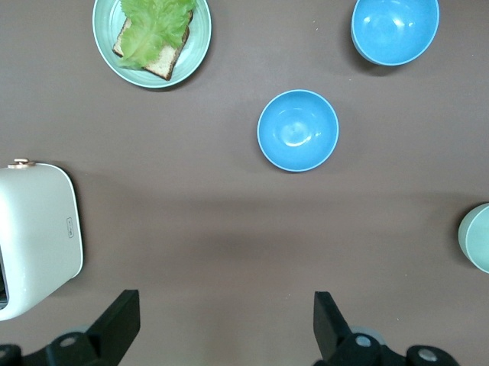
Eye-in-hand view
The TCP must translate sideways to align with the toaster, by 31.0 centimetres to the left.
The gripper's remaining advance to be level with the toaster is 28.8 centimetres.
